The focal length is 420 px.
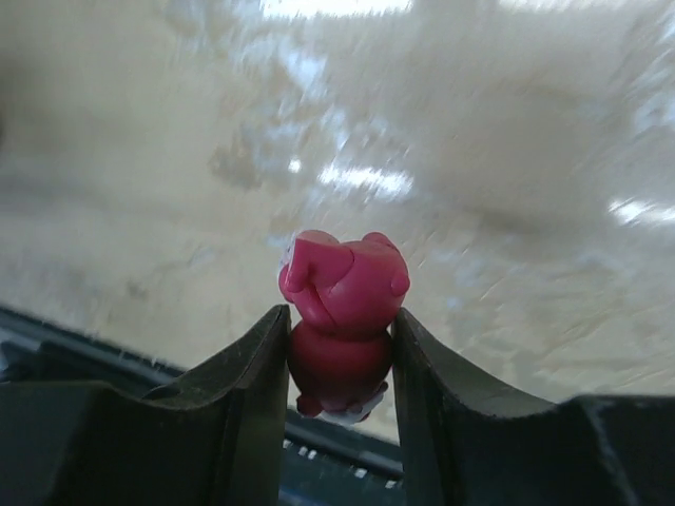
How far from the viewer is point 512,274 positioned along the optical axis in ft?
0.69

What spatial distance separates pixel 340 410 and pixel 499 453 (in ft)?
0.27

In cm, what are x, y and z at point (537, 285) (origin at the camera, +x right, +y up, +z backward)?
(9.5, -1.3, -20.6)

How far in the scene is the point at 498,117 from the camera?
0.18 metres

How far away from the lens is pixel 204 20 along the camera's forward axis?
0.22 meters

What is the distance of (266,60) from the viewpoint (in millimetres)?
214

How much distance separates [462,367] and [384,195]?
0.471 feet

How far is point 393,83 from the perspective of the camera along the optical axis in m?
0.19

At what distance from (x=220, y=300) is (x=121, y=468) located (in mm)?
275

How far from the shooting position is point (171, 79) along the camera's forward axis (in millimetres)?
242

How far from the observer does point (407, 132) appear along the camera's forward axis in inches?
7.88

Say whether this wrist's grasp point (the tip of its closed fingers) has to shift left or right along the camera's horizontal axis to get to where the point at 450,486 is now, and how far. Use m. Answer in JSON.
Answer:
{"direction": "right", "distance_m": 0.018}

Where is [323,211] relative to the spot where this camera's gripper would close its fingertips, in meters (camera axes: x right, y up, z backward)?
(-0.012, 0.046, -0.089)

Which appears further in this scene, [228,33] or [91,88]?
[91,88]

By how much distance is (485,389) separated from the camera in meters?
0.07

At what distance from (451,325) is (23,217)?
377 millimetres

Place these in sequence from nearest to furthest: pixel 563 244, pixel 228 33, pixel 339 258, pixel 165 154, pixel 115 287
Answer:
pixel 339 258
pixel 563 244
pixel 228 33
pixel 165 154
pixel 115 287

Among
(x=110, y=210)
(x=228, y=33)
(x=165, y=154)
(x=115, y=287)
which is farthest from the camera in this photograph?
(x=115, y=287)

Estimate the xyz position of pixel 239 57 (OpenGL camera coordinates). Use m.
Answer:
(-0.056, 0.108, -0.219)

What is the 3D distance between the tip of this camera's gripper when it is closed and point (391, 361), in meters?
0.03

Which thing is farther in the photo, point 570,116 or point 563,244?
point 563,244

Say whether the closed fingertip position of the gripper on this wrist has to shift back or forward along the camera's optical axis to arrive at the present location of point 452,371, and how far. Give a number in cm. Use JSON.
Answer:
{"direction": "back", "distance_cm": 6.5}

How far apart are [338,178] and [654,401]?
20.3cm

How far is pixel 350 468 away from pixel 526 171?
0.26m

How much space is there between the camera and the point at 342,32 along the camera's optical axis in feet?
0.63

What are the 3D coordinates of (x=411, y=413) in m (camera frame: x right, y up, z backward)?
(0.015, -0.035, -0.093)

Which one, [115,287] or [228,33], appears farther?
[115,287]
